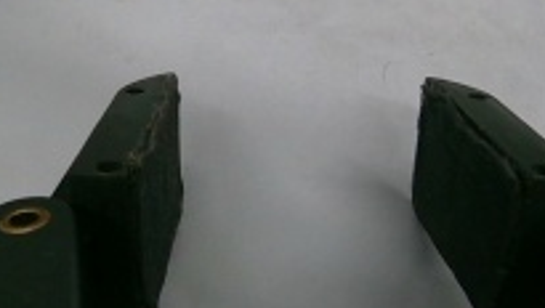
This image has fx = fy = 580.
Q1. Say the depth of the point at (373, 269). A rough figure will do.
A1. 4 in

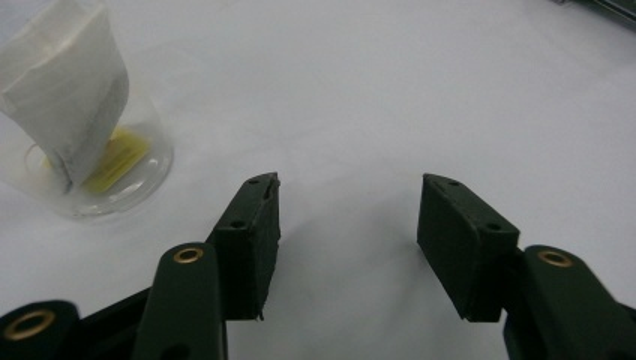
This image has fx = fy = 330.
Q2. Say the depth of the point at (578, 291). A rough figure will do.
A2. 2 in

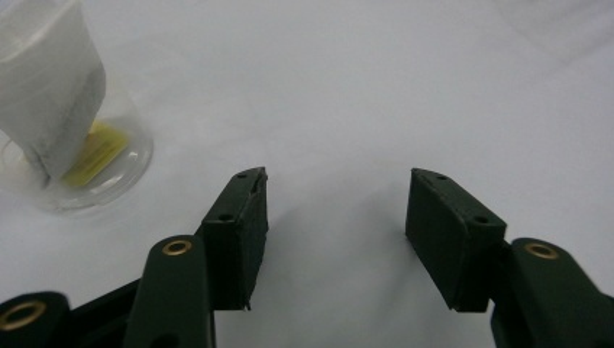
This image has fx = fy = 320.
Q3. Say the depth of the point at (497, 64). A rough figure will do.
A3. 6 in

